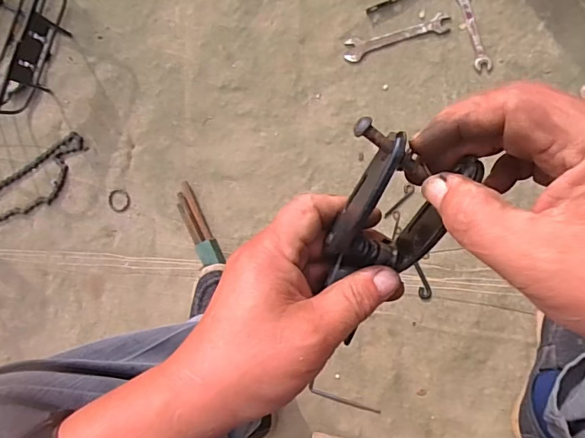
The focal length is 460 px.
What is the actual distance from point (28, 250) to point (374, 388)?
60.3cm

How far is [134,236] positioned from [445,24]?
560mm

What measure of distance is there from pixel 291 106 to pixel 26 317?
56.3 cm

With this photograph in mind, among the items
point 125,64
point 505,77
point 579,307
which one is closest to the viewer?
point 579,307

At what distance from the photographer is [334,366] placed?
2.251 ft

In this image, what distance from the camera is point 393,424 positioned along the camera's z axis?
0.67 metres

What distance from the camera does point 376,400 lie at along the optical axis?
26.46 inches

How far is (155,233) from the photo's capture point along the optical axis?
2.379 feet

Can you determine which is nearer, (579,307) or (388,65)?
(579,307)

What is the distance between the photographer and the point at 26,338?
0.77m

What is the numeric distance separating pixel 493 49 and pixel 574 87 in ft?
0.39

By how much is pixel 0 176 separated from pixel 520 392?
0.87 metres

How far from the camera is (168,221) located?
0.72 meters

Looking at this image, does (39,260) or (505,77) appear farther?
(39,260)

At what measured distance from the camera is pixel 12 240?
0.76 meters

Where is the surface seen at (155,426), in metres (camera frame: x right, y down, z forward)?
(-0.065, 0.099, 0.213)

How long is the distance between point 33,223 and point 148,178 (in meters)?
0.22

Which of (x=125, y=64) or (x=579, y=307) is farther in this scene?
(x=125, y=64)

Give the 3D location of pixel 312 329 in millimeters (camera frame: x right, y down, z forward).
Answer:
(9, 54, 220)

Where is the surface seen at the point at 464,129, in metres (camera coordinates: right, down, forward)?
(0.072, -0.037, 0.193)

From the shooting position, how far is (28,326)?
75.9 centimetres

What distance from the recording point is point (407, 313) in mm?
668

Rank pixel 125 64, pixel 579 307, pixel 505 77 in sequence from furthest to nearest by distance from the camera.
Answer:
pixel 125 64 → pixel 505 77 → pixel 579 307
